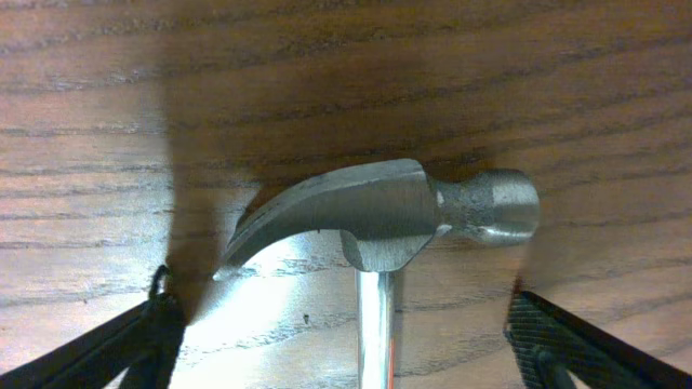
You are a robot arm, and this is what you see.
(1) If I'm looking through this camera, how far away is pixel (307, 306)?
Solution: 9.7 centimeters
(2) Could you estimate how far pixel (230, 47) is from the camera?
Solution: 7.0 centimeters
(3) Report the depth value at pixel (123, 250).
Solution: 8.9 centimeters
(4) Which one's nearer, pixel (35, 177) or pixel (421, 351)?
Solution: pixel (35, 177)
